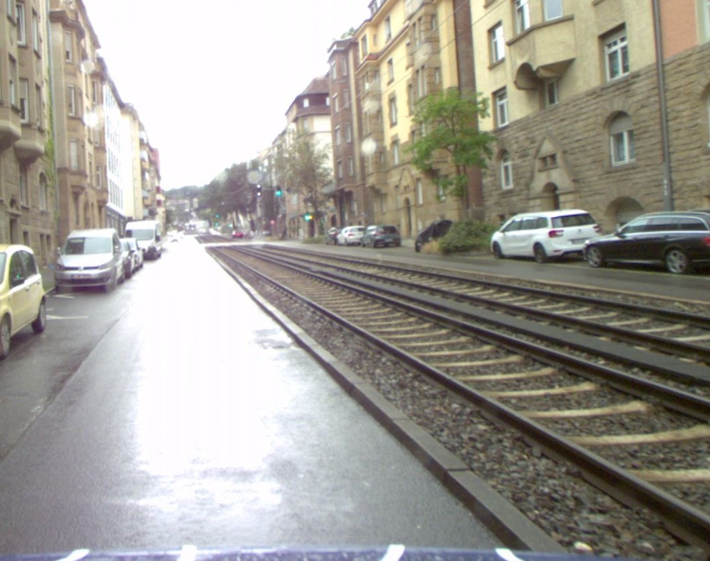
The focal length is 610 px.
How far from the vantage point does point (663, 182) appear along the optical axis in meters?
24.3

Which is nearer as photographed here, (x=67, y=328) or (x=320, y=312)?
(x=67, y=328)

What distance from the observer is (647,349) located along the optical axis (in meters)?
8.53

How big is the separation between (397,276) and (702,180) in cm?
997

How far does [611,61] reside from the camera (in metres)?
26.4

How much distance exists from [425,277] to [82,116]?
25200 mm

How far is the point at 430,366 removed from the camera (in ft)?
26.9

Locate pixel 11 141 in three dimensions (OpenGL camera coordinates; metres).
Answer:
(-12.31, 4.99, -19.41)

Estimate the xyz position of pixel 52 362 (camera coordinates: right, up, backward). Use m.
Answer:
(-4.13, -1.15, -7.69)

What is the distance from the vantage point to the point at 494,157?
115 ft

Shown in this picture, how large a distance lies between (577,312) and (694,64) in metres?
14.2

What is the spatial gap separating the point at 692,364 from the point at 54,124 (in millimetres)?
29106

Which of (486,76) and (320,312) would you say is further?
(486,76)

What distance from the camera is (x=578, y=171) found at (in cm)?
2833

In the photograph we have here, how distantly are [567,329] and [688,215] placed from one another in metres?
15.6

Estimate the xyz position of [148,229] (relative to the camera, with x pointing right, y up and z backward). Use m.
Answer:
(-12.90, 3.14, -35.94)

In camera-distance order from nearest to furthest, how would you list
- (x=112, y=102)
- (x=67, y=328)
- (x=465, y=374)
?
(x=465, y=374) < (x=67, y=328) < (x=112, y=102)

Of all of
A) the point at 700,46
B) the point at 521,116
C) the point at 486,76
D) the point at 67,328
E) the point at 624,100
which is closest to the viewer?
the point at 67,328

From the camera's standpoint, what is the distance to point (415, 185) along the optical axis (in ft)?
150

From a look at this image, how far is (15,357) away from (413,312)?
6794mm

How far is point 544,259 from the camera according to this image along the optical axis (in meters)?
22.2

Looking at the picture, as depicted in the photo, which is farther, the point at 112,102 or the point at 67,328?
the point at 112,102

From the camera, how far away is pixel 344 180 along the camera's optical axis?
200 feet
